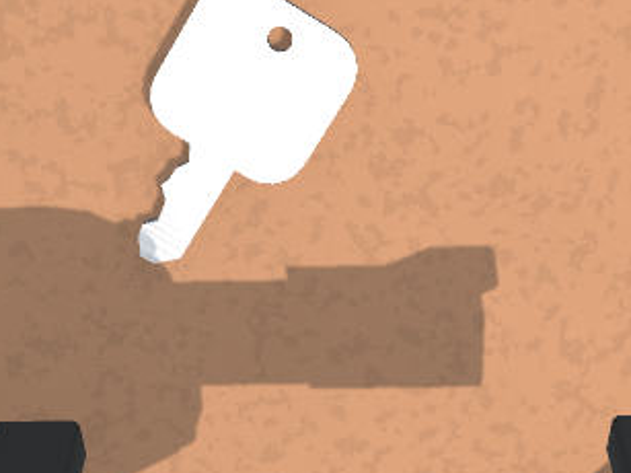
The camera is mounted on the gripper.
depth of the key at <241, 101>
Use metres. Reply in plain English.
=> From where the picture was taken, the key at <241, 101> is about 0.162 metres away.
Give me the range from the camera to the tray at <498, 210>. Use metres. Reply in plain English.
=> From where the picture was taken, the tray at <498, 210> is about 0.171 metres away.
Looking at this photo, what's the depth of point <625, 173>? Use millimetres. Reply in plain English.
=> Measured from the camera, point <625, 173> is 168 millimetres away.
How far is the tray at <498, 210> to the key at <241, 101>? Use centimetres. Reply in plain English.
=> A straight line from the tray at <498, 210> to the key at <241, 101> would be 4.5 centimetres long.
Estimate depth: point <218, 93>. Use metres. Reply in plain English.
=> The z-distance from the camera to point <218, 93> is 0.162 metres.
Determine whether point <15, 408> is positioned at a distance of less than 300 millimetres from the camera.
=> Yes.
